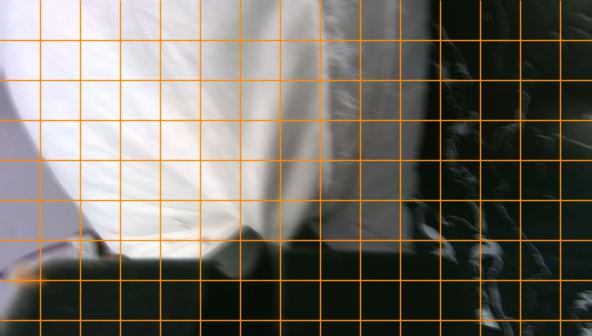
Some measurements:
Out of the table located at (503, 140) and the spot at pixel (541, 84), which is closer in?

The spot at pixel (541, 84)

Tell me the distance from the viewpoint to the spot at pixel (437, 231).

About 26.5cm

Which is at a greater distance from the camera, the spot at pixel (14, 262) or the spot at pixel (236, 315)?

The spot at pixel (14, 262)

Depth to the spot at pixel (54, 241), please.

About 72.8cm

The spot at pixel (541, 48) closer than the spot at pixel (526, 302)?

Yes

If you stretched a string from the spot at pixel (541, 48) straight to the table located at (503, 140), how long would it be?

About 5.6cm

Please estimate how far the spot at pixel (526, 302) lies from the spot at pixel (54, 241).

About 91.5cm

